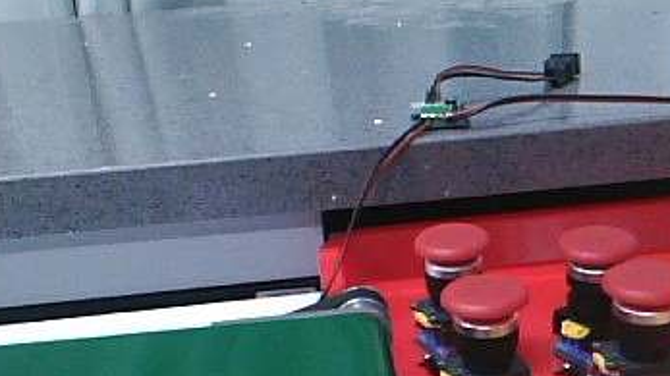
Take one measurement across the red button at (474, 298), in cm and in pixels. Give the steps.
True span ≈ 3.6 cm
Edge pixels: (443, 298), (528, 298)
Apparent span = 528 - 443 = 85 px
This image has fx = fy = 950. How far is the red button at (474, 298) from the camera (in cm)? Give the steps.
Distance = focal length · true span / apparent span = 950 · 3.6 / 85 = 40.2 cm
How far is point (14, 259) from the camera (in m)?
0.59
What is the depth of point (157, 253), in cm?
59.4
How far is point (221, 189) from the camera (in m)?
0.56
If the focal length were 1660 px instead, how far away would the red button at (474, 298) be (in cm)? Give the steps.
Distance = focal length · true span / apparent span = 1660 · 3.6 / 85 = 70.3 cm
